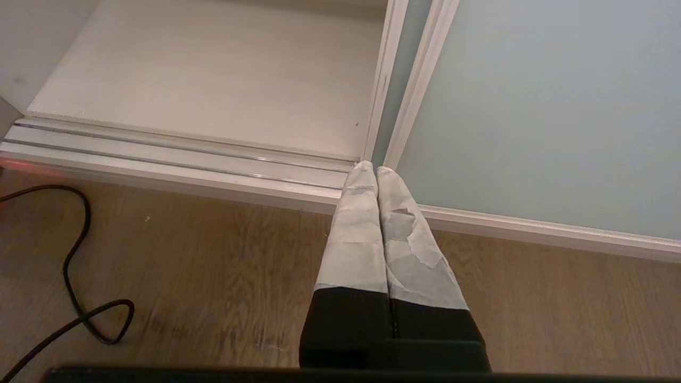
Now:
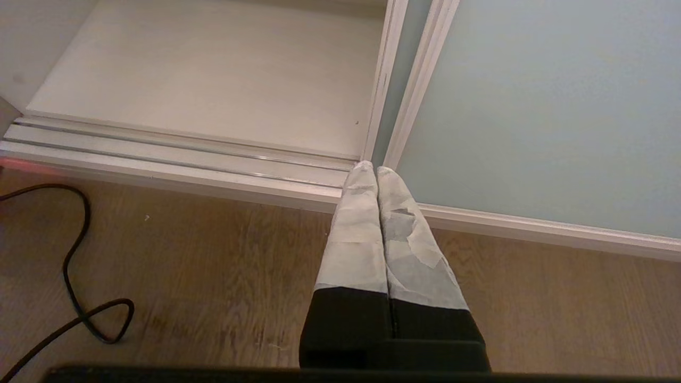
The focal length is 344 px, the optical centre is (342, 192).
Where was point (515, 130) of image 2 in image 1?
[514, 132]
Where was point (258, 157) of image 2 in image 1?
[258, 158]
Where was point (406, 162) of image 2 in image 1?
[405, 163]
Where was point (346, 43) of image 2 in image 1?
[346, 45]
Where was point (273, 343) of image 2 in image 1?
[273, 344]
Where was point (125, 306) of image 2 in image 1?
[125, 307]
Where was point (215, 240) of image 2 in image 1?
[215, 241]
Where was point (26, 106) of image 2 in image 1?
[28, 107]
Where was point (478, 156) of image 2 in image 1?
[477, 157]
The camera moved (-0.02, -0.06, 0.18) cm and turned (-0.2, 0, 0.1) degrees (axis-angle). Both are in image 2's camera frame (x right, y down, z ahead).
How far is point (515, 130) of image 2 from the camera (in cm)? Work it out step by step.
Match in image 1: (514, 132)
Lens distortion: small
With the camera's turn undone = (514, 132) rotated by (0.2, 0, -0.1) degrees = (514, 130)
Parallax in x = 514 - 515 = -1 px, too small to triangulate
Estimated depth ≈ 49.2 cm
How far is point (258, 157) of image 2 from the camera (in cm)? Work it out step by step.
Match in image 1: (258, 158)
Lens distortion: small
With the camera's turn undone = (258, 158) rotated by (0.2, 0, -0.1) degrees = (258, 157)
Parallax in x = 258 - 258 = 0 px, too small to triangulate
Estimated depth ≈ 74.2 cm
